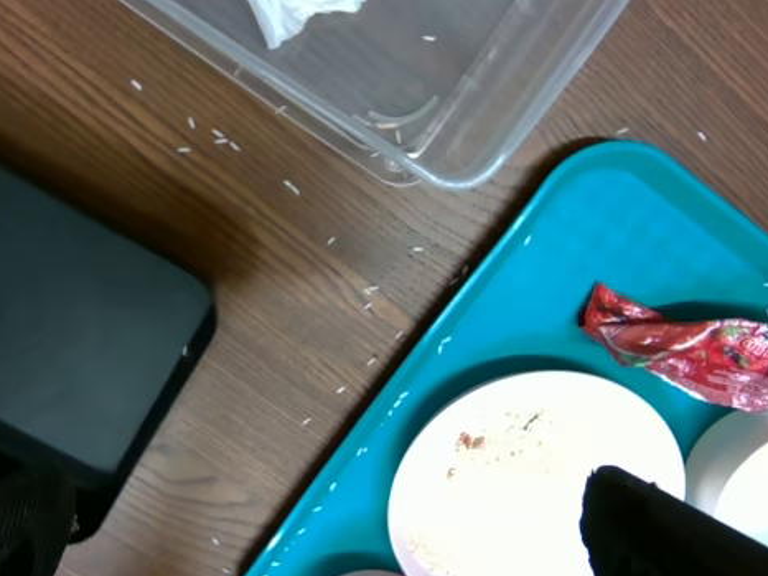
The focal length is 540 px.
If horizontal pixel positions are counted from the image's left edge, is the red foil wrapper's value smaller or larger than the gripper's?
larger
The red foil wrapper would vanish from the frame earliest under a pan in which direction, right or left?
left
